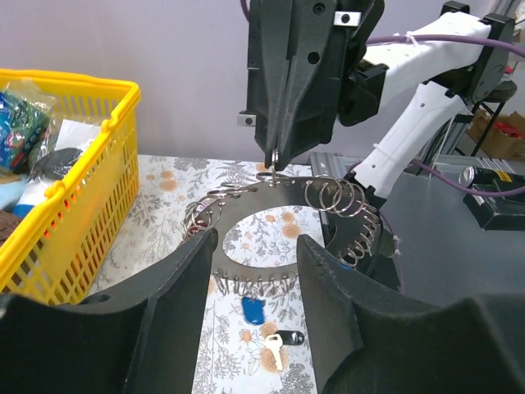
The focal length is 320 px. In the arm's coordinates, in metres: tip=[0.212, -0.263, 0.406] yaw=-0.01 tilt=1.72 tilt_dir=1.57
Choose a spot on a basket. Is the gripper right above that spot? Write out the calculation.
Basket: pixel (52, 258)
Spot straight below the gripper: below the image
Gap right in the image ≈ -0.244 m
Gap up in the image ≈ 0.150 m
Image right, in the arm's axes = (cos(yaw), sin(yaw)) = (cos(-0.01), sin(-0.01)) = (1.000, -0.010)
Image up, in the arm's axes = (-sin(yaw), cos(yaw)) = (0.010, 1.000)
Move = gap right * image right + gap up * image up = -0.244 * (1.000, -0.010) + 0.150 * (0.010, 1.000) = (-0.242, 0.152) m
Target = tip + move = (0.212, -0.263) + (-0.242, 0.152) = (-0.030, -0.111) m
Length of the move = sqrt((-0.242)^2 + 0.152^2) = 0.286 m
Lined up (within 0.02 m)? 0.286 >= 0.02, so no
